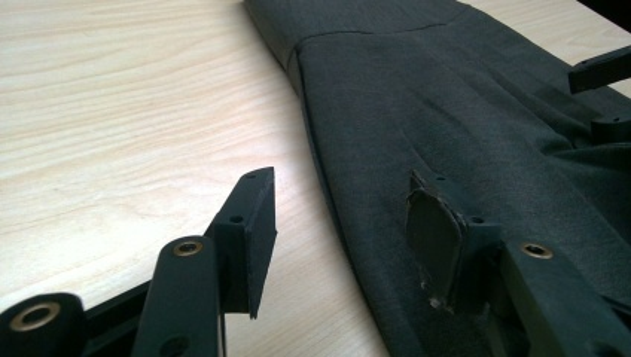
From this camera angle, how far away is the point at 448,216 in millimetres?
82

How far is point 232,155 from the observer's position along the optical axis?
0.19 m

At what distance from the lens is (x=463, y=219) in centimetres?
7.6

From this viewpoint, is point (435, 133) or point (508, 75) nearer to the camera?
point (435, 133)

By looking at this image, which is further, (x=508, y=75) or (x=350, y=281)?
(x=508, y=75)

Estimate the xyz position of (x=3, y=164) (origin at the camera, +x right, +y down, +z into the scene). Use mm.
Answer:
(-155, -7, 160)

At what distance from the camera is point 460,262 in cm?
7.7

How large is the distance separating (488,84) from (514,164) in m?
0.10

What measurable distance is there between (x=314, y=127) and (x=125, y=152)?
11.0 centimetres

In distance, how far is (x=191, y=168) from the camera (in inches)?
7.06

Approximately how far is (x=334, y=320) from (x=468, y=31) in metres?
0.33

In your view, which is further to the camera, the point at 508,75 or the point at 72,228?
the point at 508,75

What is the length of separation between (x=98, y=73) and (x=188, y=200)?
0.11 metres

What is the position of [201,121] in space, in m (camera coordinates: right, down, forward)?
(-0.071, -0.036, 0.200)

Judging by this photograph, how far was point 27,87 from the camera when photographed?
0.620 ft

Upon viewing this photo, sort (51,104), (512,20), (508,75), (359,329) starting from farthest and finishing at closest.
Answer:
(512,20), (508,75), (51,104), (359,329)

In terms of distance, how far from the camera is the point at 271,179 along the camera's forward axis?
0.330ft

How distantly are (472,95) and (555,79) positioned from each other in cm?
11.2

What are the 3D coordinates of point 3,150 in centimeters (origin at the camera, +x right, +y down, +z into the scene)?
(-15.9, -1.4, 16.4)

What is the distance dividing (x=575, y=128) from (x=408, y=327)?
0.26 meters

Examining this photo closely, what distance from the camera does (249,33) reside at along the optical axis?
0.858ft

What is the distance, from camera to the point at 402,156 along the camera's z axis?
0.681 feet

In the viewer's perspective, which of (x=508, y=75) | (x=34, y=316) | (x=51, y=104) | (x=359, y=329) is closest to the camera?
(x=34, y=316)
